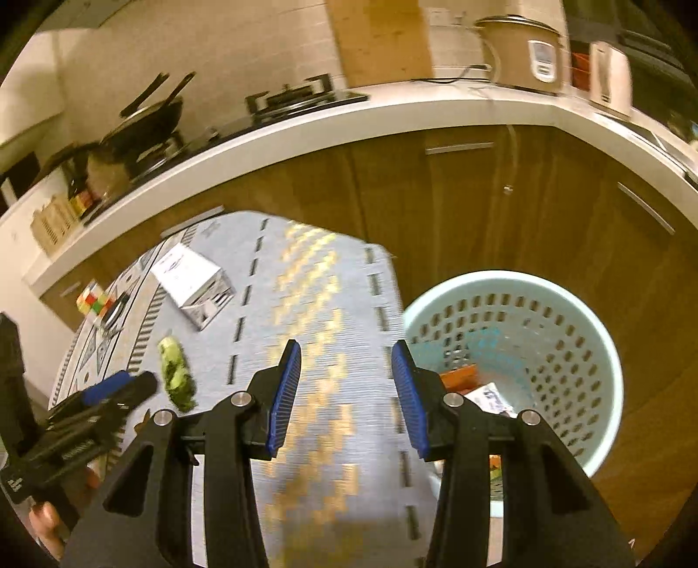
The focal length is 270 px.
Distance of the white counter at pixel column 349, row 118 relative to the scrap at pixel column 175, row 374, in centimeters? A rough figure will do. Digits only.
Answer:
39
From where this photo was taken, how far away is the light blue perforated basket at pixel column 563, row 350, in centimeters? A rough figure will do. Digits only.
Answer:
26
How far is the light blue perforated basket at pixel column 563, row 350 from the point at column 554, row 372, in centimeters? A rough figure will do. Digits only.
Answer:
4
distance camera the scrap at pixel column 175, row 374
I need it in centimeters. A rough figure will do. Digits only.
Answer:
18
